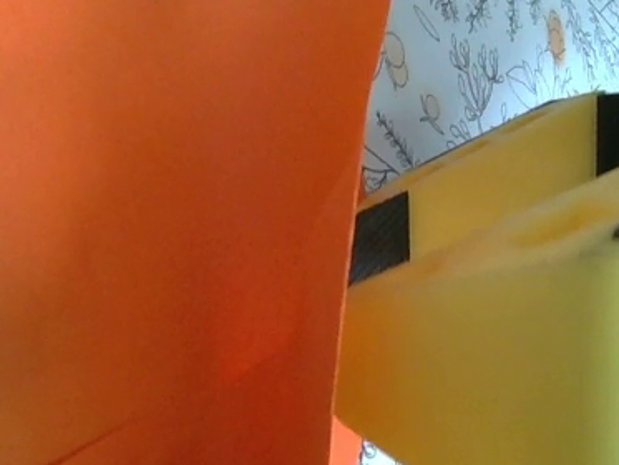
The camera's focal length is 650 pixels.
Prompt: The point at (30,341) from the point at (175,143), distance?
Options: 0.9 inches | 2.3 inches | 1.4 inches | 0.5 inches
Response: 1.4 inches

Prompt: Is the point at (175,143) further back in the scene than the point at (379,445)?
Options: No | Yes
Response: Yes

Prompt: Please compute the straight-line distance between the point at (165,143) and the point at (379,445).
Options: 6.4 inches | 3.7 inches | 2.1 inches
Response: 2.1 inches

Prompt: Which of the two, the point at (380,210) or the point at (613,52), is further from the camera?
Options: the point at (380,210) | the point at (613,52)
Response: the point at (613,52)

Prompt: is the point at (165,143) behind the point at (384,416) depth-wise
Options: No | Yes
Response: Yes

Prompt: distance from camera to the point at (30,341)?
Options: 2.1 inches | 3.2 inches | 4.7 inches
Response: 3.2 inches

